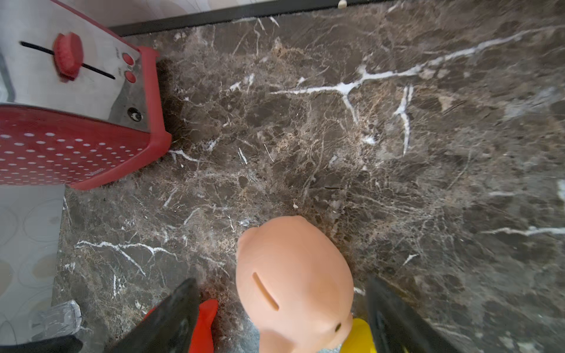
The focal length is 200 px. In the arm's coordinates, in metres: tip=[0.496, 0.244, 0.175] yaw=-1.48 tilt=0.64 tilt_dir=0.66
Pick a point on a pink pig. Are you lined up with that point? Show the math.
Pink pig: pixel (294, 284)
Going straight down, the gripper lands at: (319, 243)
Gap right in the picture ≈ -0.014 m
Gap up in the picture ≈ -0.025 m
Picture right, in the arm's axes = (cos(yaw), sin(yaw)) = (cos(-1.48), sin(-1.48)) = (0.091, -0.996)
Picture up, in the arm's axes = (-sin(yaw), cos(yaw)) = (0.996, 0.091)
Move = gap right · picture right + gap up · picture up = -0.014 · (0.091, -0.996) + (-0.025) · (0.996, 0.091) = (-0.026, 0.012) m
Target = tip + move = (0.496, 0.244) + (-0.026, 0.012) = (0.470, 0.256) m
Length of the move = √((-0.026)² + 0.012²) = 0.029 m
Lined up (within 0.02 m)? 0.029 ≥ 0.02, so no
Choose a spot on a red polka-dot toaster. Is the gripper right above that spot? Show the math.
Red polka-dot toaster: pixel (76, 122)
Going straight down, the gripper lands at: (319, 243)
Gap right in the picture ≈ -0.265 m
Gap up in the picture ≈ 0.112 m
Picture right, in the arm's axes = (cos(yaw), sin(yaw)) = (cos(-1.48), sin(-1.48)) = (0.091, -0.996)
Picture up, in the arm's axes = (-sin(yaw), cos(yaw)) = (0.996, 0.091)
Move = gap right · picture right + gap up · picture up = -0.265 · (0.091, -0.996) + 0.112 · (0.996, 0.091) = (0.087, 0.274) m
Target = tip + move = (0.496, 0.244) + (0.087, 0.274) = (0.583, 0.518) m
Length of the move = √(0.087² + 0.274²) = 0.287 m
Lined up (within 0.02 m)? 0.287 ≥ 0.02, so no
